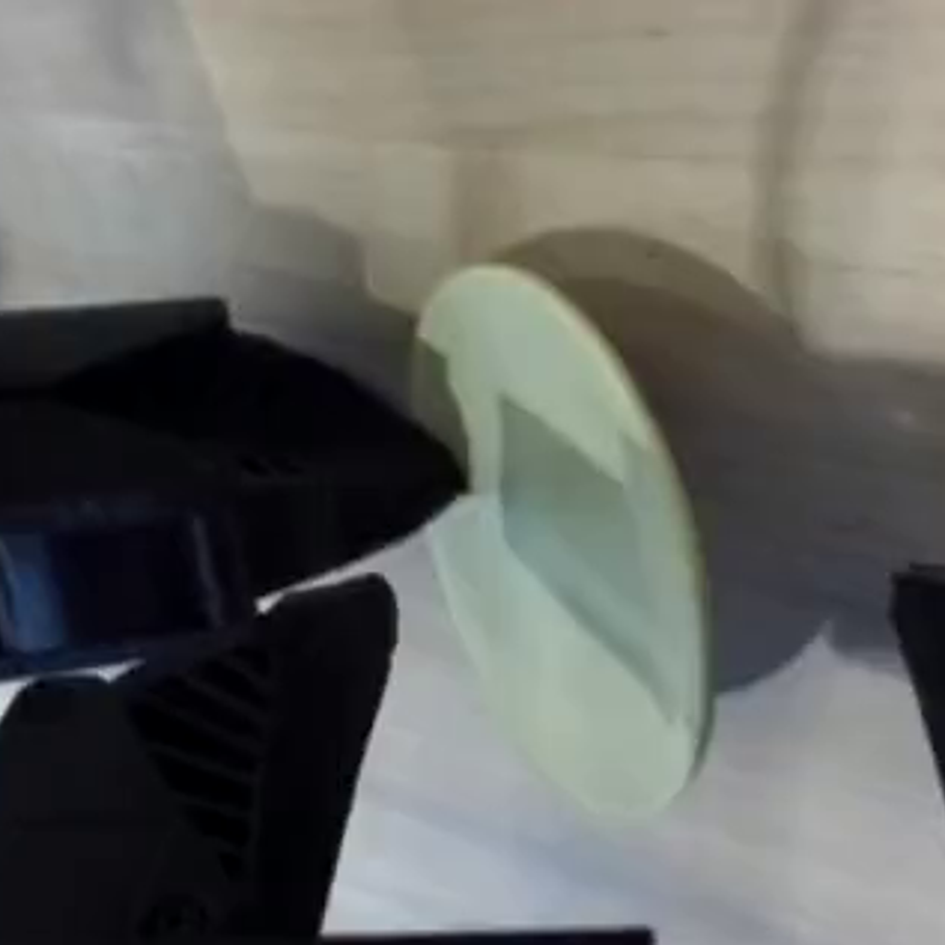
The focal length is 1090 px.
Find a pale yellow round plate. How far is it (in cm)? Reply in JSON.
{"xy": [567, 550], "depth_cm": 22.6}
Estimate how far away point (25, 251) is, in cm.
30.3
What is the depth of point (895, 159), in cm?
18.6
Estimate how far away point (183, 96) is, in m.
0.251
